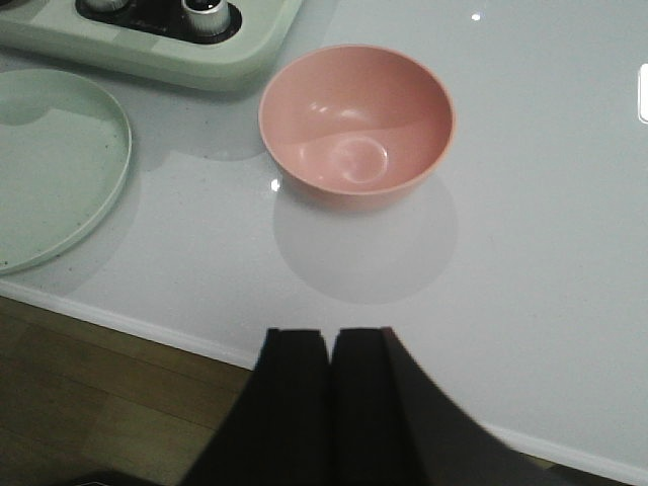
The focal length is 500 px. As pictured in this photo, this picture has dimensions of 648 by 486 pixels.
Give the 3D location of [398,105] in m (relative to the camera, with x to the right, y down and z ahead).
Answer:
(0.061, -0.099, 0.392)

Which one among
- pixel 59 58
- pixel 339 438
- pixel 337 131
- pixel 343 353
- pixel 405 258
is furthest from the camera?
pixel 59 58

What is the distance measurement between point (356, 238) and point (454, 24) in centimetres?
25.3

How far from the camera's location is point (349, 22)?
1.574 feet

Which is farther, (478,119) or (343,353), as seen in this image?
(478,119)

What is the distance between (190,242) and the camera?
36.2cm

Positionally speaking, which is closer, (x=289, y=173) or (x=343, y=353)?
(x=343, y=353)

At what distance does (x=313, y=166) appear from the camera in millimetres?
373

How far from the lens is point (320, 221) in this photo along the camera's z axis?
1.225 feet

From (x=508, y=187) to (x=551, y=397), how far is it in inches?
6.14

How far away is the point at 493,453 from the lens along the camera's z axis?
0.070 m

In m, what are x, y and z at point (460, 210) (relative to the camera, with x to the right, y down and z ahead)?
(0.105, -0.016, 0.377)

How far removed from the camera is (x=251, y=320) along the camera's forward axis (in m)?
0.335

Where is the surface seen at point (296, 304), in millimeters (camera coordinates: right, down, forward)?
(-17, 50, 341)

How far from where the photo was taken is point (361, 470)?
7.2cm

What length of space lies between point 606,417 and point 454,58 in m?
0.315

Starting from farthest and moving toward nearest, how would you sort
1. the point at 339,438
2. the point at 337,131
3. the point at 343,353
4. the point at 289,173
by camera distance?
the point at 337,131 → the point at 289,173 → the point at 343,353 → the point at 339,438

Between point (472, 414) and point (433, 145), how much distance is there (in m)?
0.188

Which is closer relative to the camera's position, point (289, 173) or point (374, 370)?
point (374, 370)

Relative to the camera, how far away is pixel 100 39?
14.89 inches

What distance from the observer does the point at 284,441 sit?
0.243 ft

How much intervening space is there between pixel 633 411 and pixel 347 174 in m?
0.240

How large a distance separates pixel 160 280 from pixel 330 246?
0.399 ft
